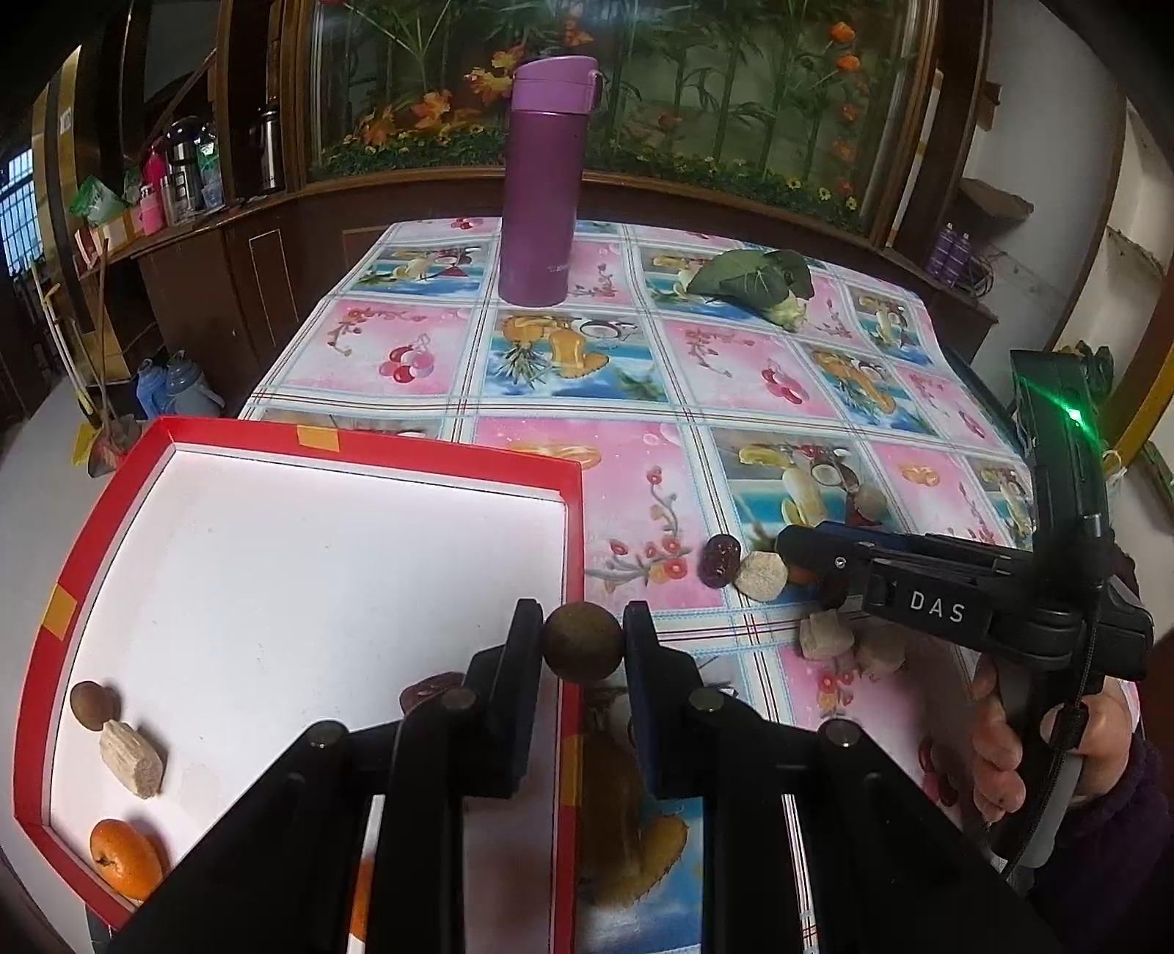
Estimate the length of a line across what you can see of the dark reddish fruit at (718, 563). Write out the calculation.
Physical size ≈ 2.6 cm
Edges: (711, 587), (728, 535)
Apparent size = √((728 − 711)² + (587 − 535)²) = 55 px
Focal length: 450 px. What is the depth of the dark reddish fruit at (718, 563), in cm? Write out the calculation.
Distance = focal length × physical size / apparent size = 450 × 2.6 / 55 = 21.3 cm
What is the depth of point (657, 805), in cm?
14.0
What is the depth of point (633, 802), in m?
0.140
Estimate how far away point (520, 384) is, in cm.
29.1
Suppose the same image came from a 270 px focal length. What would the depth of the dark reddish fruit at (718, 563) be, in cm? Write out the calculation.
Distance = focal length × physical size / apparent size = 270 × 2.6 / 55 = 12.8 cm
